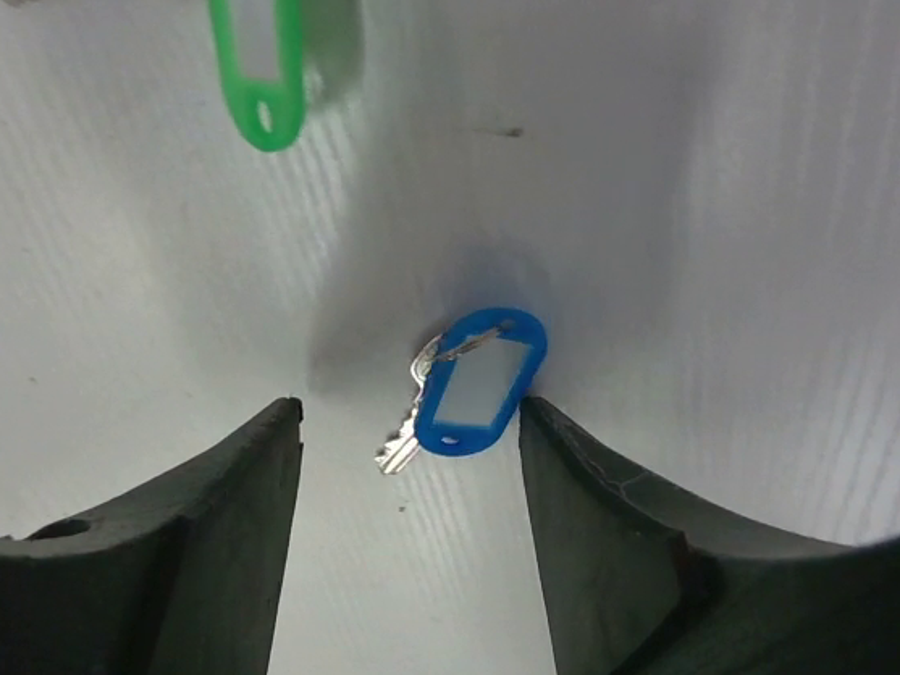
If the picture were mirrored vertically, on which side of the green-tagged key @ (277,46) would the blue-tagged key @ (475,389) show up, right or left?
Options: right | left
right
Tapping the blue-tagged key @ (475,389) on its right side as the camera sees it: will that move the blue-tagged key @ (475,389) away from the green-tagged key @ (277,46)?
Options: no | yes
no
